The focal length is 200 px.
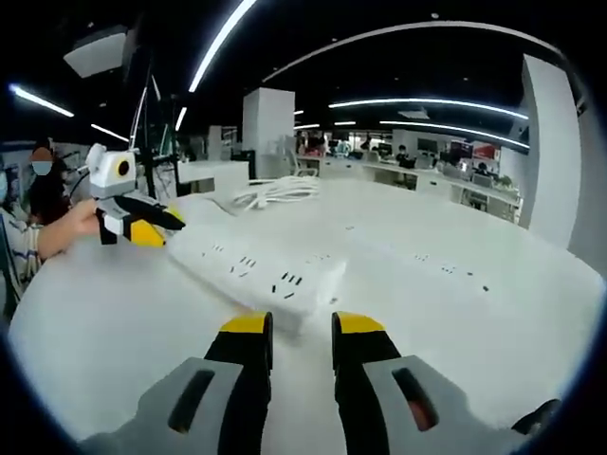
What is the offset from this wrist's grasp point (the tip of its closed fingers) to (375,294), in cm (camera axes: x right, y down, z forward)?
(6.1, 1.2, 5.2)

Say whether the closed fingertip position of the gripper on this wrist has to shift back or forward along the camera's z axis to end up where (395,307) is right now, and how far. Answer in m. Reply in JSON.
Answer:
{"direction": "forward", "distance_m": 0.032}

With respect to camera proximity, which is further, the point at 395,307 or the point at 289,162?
the point at 289,162

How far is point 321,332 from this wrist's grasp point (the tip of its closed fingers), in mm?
28

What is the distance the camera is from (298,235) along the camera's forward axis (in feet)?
1.000

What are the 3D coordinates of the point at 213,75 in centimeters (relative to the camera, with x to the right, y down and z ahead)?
(-191.4, -329.5, 313.2)

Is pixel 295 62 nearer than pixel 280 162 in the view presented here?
Yes

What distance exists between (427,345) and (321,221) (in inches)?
10.99

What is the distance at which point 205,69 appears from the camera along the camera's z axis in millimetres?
2500

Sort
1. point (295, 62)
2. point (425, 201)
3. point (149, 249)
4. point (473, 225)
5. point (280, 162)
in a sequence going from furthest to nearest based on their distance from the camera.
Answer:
point (280, 162) → point (295, 62) → point (425, 201) → point (473, 225) → point (149, 249)

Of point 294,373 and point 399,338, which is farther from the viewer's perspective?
point 399,338

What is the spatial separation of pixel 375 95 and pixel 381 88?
0.296 m

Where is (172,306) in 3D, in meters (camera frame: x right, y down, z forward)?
(-0.118, 0.073, 0.144)

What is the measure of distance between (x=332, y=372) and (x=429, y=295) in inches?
5.32

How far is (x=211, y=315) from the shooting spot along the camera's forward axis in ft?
0.473

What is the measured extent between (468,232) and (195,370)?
49.6 centimetres

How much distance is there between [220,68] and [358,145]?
3.727 metres

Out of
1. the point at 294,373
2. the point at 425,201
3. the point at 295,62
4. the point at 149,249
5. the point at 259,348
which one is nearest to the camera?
the point at 259,348

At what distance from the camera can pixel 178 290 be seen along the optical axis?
6.54 inches

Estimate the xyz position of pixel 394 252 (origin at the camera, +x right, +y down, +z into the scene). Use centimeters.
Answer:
(13.2, 3.8, 26.3)

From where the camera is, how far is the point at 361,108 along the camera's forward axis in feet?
14.596

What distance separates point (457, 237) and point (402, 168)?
2552mm

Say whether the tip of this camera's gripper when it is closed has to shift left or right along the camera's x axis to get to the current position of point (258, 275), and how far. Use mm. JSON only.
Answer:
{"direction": "left", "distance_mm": 47}

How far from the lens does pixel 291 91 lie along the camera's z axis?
14.026 ft

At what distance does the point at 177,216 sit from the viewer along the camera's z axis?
0.836 ft

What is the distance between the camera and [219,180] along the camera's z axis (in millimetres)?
1942

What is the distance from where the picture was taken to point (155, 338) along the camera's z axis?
0.106 metres
